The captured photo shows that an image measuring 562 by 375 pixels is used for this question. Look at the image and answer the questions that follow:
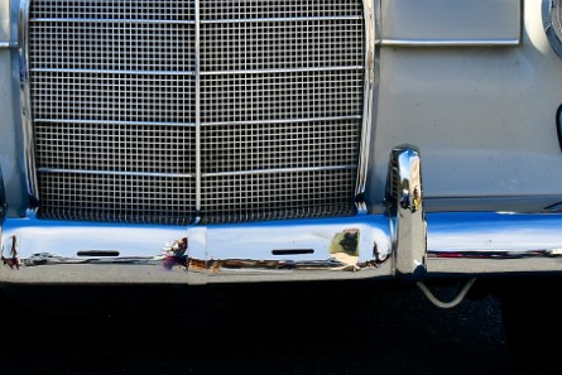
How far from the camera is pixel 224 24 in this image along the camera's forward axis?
3255mm

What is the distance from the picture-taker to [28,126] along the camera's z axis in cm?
328

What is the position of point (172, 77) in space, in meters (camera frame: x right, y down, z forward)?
(-0.23, -0.23, 3.27)

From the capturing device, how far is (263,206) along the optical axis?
3.39 metres

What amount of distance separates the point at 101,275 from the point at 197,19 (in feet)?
1.86

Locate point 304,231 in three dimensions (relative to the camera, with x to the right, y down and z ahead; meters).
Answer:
(0.05, 0.09, 3.14)

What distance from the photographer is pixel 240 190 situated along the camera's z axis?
3363 mm

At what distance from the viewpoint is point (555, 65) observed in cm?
341

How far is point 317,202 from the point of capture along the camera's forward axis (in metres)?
3.40

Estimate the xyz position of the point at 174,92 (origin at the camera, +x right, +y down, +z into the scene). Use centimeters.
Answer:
(-22, -20, 328)

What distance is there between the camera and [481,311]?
4.64 meters

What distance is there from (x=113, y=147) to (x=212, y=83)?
25 cm

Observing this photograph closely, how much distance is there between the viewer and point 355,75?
3.34m

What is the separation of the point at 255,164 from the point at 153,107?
0.83 feet

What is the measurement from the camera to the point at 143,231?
3.12 metres

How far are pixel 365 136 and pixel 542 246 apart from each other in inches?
17.1

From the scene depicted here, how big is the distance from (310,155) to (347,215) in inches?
6.8

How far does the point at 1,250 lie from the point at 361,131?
2.63ft
